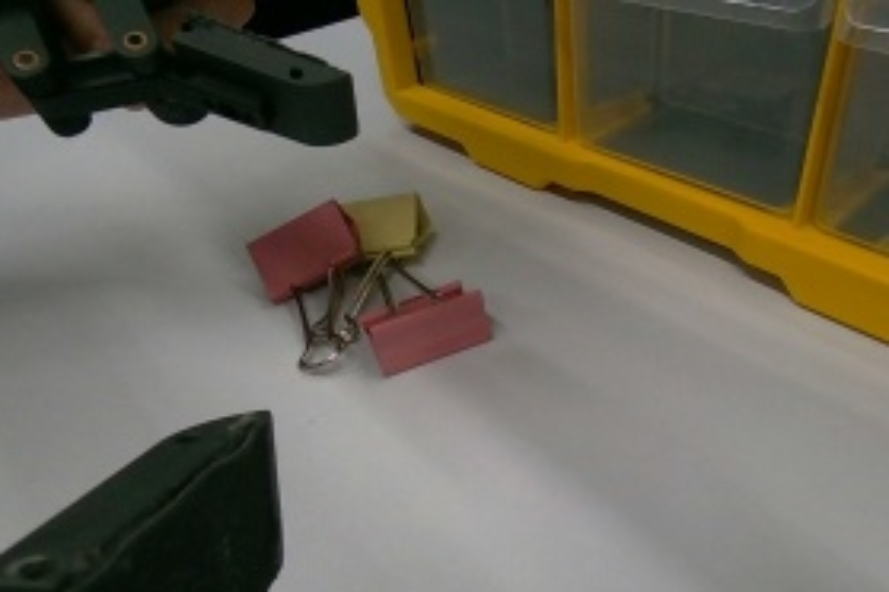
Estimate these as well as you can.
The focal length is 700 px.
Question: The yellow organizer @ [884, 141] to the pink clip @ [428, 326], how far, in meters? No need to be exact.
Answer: approx. 0.16 m

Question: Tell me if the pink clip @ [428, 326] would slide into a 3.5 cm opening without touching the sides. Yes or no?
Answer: yes

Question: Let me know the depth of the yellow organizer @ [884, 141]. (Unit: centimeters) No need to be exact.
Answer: approx. 22 cm

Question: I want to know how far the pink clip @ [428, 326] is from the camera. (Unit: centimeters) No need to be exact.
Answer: approx. 24 cm

